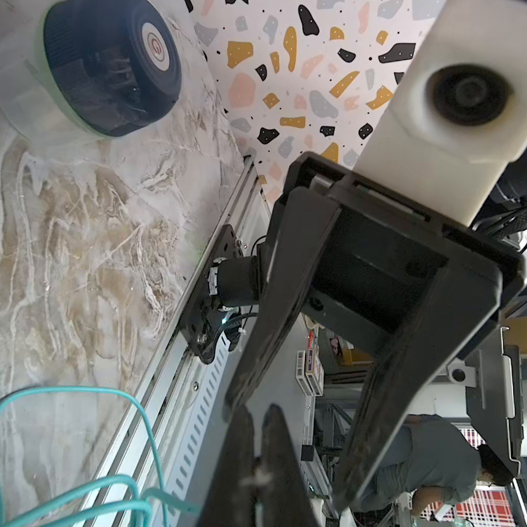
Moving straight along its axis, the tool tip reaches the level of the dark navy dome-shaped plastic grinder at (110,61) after seventeen centimetres.
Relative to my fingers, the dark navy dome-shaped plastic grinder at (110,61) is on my left.
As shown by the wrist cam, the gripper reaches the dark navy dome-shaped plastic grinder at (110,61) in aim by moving up.
